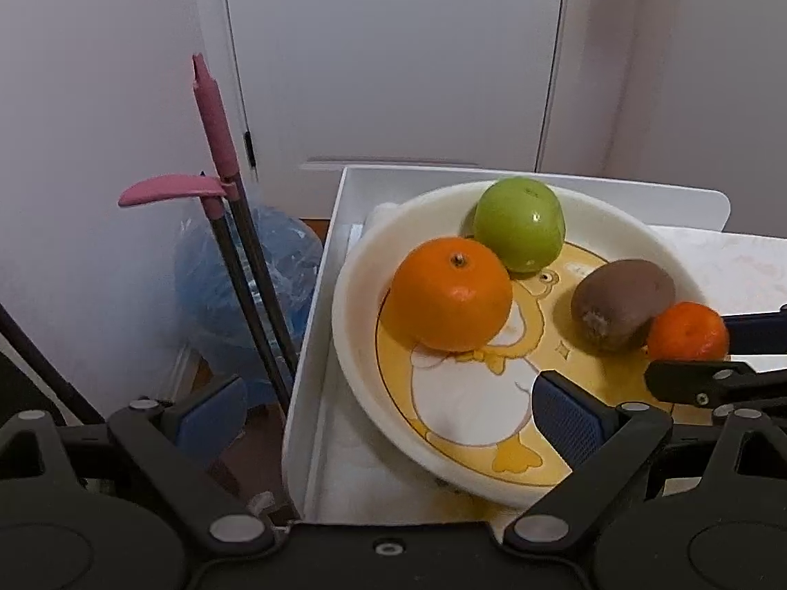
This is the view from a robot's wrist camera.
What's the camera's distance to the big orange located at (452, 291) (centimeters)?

About 22.9 centimeters

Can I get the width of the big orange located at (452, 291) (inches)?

About 2.2 inches

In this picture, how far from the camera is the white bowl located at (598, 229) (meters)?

About 0.298 meters

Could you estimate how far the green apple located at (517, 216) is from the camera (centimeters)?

About 26.4 centimeters

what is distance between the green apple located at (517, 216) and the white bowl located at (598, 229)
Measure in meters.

About 0.069 meters

